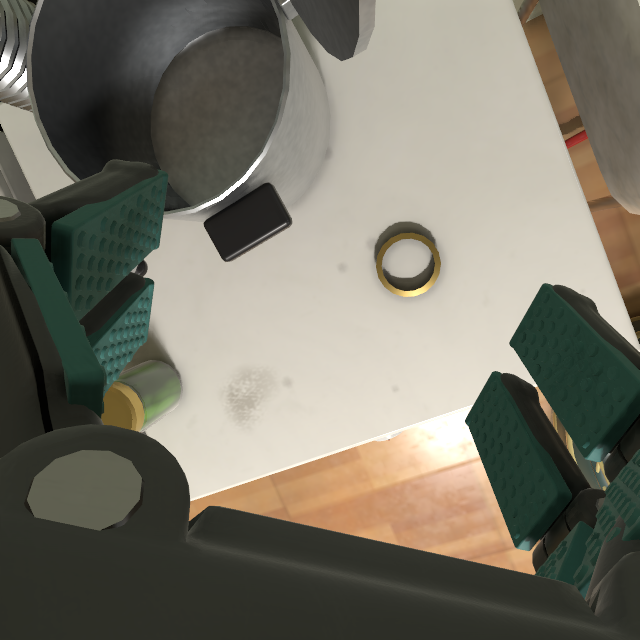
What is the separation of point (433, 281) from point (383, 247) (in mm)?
67

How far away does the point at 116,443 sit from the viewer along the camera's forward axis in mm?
42

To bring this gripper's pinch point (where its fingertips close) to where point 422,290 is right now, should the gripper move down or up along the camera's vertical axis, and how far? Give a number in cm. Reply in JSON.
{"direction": "up", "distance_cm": 3.3}

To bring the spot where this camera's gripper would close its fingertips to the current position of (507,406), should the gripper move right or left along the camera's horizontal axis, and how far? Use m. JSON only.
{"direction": "right", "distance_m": 0.047}

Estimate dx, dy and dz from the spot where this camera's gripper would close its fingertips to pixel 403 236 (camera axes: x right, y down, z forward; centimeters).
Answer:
(8.7, -9.2, 39.2)

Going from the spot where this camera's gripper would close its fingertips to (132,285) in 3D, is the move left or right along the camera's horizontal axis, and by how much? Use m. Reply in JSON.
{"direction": "left", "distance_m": 0.052}

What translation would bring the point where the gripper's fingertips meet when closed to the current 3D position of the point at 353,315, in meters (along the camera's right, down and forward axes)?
(0.035, -0.006, 0.432)

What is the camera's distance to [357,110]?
1.714 ft

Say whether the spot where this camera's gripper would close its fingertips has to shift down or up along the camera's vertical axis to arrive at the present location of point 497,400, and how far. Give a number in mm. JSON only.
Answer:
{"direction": "down", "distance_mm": 22}

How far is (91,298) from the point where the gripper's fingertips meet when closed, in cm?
6.2

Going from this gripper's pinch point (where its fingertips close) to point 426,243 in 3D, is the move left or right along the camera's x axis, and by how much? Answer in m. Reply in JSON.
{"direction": "right", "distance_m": 0.112}

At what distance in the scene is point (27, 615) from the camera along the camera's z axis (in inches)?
1.08

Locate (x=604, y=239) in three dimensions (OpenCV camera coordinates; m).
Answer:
(0.758, -0.215, 1.268)

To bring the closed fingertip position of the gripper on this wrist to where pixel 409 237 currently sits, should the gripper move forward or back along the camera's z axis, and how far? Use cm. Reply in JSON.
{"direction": "forward", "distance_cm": 39.1}

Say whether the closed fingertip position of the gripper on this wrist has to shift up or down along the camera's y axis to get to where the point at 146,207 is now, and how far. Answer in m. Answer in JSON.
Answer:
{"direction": "up", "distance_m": 0.025}

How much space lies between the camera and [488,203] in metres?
0.514

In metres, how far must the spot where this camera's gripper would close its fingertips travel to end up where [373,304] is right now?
0.430

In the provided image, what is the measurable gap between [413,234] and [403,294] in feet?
0.219

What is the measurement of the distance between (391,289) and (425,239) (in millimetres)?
66

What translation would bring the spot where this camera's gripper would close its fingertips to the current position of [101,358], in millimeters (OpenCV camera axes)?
(-53, 8, -23)
